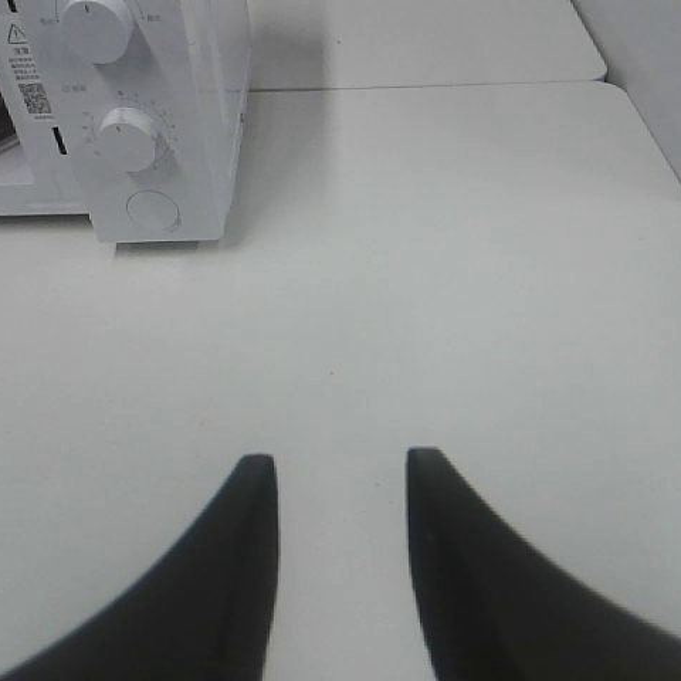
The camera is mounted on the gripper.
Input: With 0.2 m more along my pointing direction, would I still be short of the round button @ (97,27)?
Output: yes
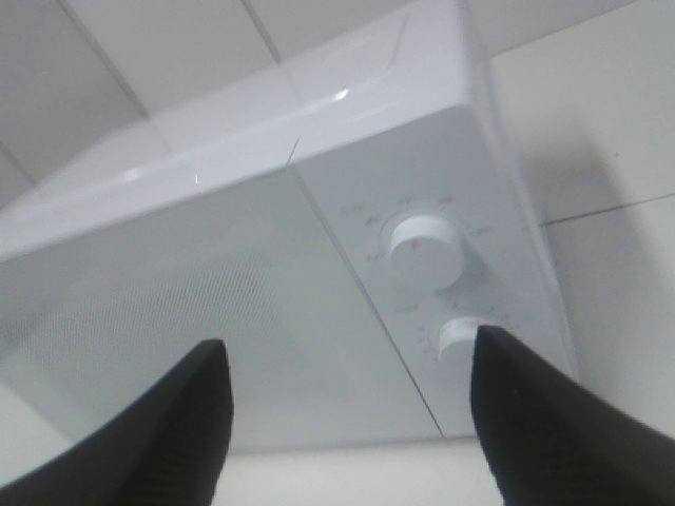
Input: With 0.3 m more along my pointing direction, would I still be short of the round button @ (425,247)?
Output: no
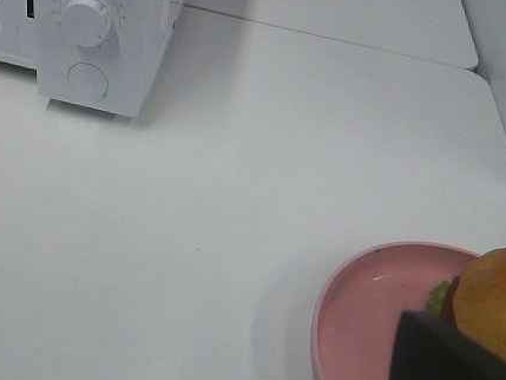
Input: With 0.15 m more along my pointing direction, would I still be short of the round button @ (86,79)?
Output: yes
